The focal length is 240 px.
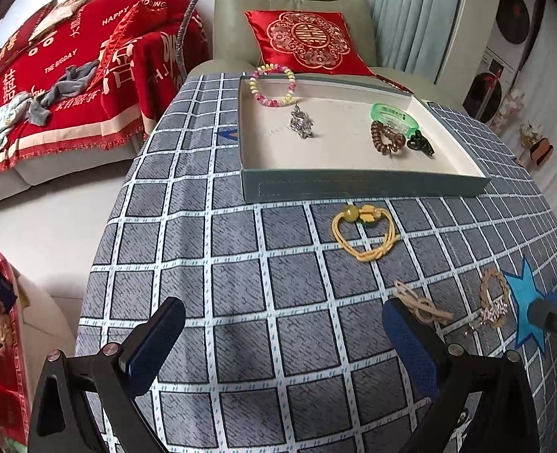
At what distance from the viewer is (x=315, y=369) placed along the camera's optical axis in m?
0.119

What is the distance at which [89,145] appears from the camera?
26.06 inches

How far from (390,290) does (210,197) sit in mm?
160

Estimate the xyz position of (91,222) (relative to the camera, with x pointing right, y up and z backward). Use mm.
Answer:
(-832, 23, -809)

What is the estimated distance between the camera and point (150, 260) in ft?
0.508

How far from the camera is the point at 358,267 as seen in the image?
0.527 feet

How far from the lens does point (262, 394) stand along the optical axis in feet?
0.359

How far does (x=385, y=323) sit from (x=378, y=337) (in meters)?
0.040

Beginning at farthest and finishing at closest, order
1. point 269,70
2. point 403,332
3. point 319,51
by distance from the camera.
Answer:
point 319,51
point 269,70
point 403,332

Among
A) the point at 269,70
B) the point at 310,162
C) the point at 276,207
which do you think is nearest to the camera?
the point at 276,207

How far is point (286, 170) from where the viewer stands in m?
0.162

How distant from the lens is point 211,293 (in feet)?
0.476

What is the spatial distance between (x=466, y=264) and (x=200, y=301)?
22.6 cm

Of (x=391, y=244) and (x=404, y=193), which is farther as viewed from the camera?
(x=404, y=193)

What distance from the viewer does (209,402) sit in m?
0.104

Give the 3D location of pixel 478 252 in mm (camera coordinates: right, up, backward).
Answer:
(203, -25, -174)

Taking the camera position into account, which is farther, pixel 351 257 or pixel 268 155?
pixel 268 155

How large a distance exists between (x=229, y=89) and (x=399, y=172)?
0.975 ft

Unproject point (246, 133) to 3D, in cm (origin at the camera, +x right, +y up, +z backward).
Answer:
(-3.4, 10.0, -23.9)

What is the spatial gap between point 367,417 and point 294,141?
248 millimetres

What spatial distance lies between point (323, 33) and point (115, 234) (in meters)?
0.930

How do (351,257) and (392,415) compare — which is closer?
(392,415)

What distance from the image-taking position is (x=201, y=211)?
0.184 meters
